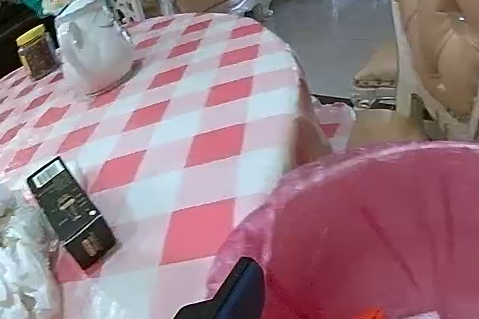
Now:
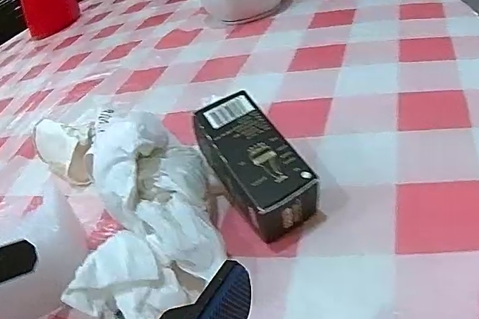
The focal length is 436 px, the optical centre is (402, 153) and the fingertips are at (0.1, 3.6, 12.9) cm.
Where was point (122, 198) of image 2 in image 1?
out of view
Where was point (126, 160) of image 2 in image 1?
out of view
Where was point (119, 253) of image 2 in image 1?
out of view
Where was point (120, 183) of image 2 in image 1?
out of view
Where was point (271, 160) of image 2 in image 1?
[71, 205]
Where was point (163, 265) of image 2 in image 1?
[12, 291]
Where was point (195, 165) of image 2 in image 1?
[35, 218]
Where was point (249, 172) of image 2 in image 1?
[57, 216]
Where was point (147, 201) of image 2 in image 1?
[2, 248]
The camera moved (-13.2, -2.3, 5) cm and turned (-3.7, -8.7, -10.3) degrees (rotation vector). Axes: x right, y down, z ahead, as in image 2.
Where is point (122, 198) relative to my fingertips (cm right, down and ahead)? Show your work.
Match in image 1: out of view, so can't triangulate
Estimated depth ≈ 20.9 cm
Right of the camera ≈ -15.9 cm
Down from the camera ≈ 2.6 cm
From the fingertips = (right, down, depth) − fingertips = (-15.9, 2.6, 20.9) − (0.1, 3.6, 12.9) = (-16.0, -1.0, 8.0) cm
Would the fingertips close on that exact spot? no
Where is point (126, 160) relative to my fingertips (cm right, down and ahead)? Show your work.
Match in image 1: out of view, so can't triangulate
Estimated depth ≈ 21.0 cm
Right of the camera ≈ -15.6 cm
Down from the camera ≈ 0.4 cm
From the fingertips = (right, down, depth) − fingertips = (-15.6, 0.4, 21.0) − (0.1, 3.6, 12.9) = (-15.7, -3.2, 8.1) cm
Would the fingertips close on that exact spot? no
